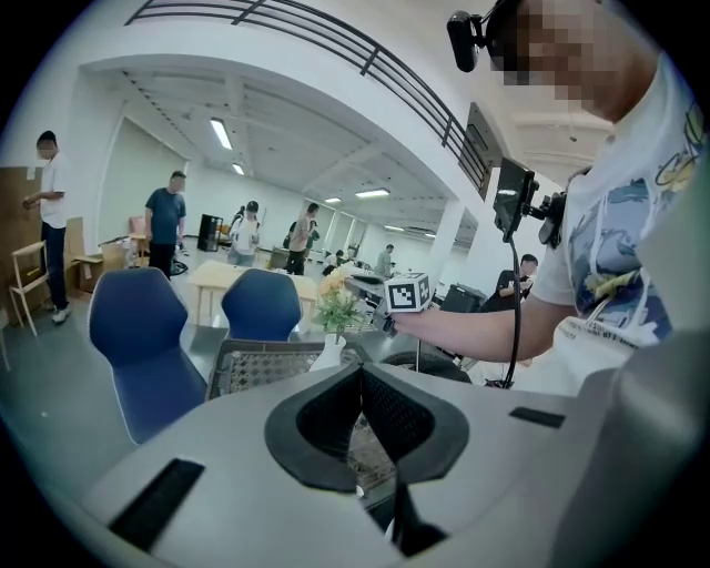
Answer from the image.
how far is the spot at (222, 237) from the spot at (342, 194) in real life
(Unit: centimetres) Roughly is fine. around 389 cm
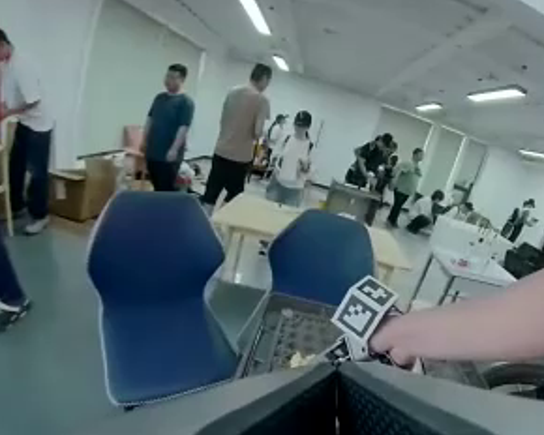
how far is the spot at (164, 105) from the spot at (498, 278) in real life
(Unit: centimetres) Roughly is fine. around 355 cm
